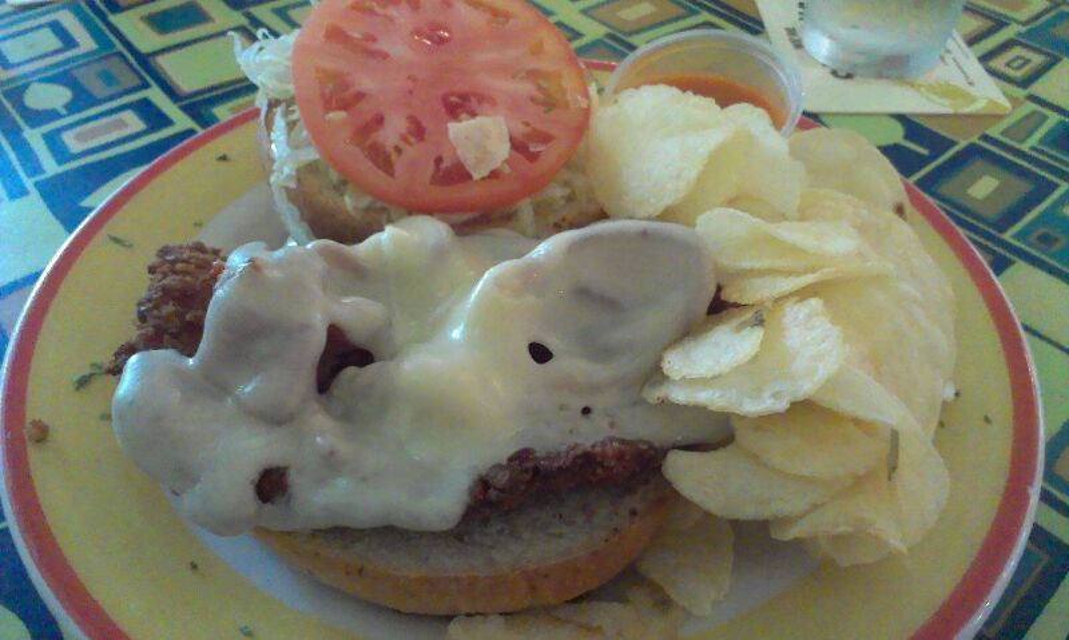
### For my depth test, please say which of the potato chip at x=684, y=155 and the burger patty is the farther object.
potato chip

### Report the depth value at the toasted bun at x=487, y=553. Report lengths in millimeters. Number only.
324

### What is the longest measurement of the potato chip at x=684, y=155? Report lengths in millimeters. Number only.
65

